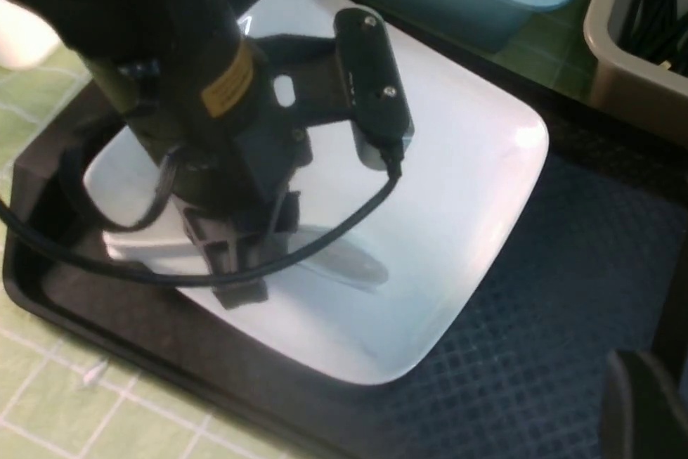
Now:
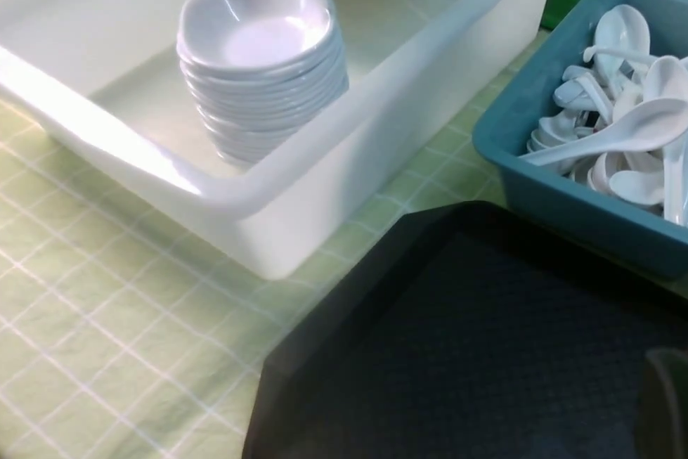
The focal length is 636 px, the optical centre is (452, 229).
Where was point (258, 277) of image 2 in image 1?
[0, 67]
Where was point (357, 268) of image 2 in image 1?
hidden
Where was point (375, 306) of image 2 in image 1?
hidden
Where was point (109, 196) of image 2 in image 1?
out of view
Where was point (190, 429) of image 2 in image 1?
out of view
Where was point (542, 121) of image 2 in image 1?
out of view
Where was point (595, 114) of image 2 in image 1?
out of view
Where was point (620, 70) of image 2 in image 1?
out of view
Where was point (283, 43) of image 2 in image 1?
out of view
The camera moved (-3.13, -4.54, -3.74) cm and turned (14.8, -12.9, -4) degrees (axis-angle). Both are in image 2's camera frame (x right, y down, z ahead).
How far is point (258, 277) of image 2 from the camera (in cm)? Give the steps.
Same point in image 1: (0, 67)
Lens distortion: small
Without the rotation = (0, 67) rotated by (-14.8, 12.9, 4) degrees = (204, 222)
Shift in y = 222 - 277 = -55 px
Pixels from centre = 222 - 229 = -7 px
Depth = (focal length * move down - pixels from centre * move ahead) / shift = (636 * (-4.54) - (-7) * (-3.74)) / (-55) = (-2887.44 - 26.18) / (-55) = -2913.62 / (-55) = 53.0 cm
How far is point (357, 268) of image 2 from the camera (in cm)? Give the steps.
Same point in image 1: hidden, so can't triangulate
Depth by eye ~ 50.8 cm
